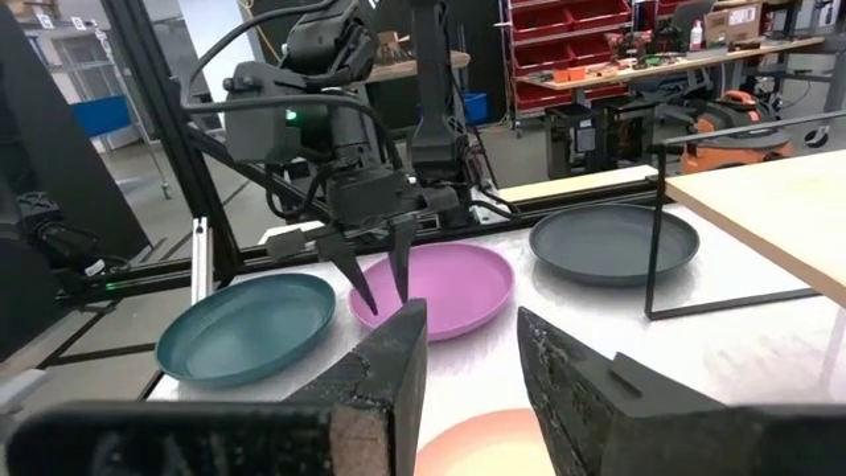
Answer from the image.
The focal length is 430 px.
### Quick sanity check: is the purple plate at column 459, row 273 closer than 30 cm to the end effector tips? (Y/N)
N

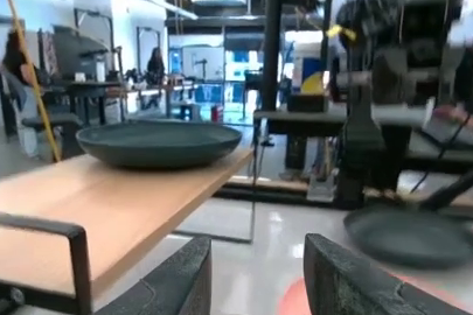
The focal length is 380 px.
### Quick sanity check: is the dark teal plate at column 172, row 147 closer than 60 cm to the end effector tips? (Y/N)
Y

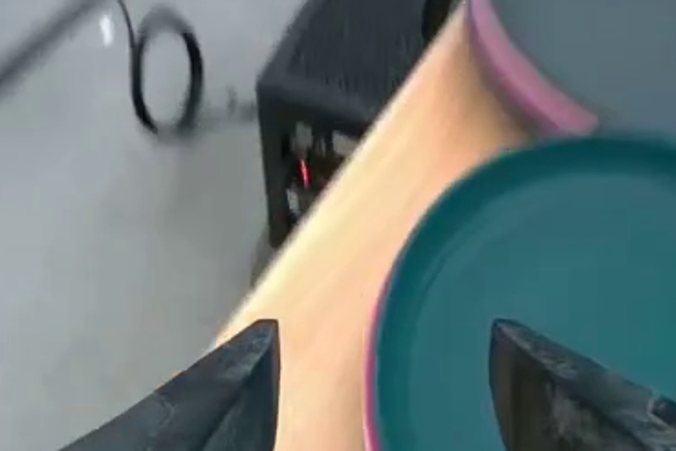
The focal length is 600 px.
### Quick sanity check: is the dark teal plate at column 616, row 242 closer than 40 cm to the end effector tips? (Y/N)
Y

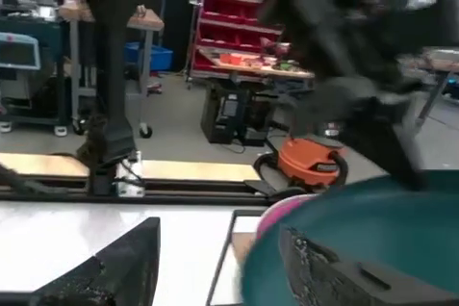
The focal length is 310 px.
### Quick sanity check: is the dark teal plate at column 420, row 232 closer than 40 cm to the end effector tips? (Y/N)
Y

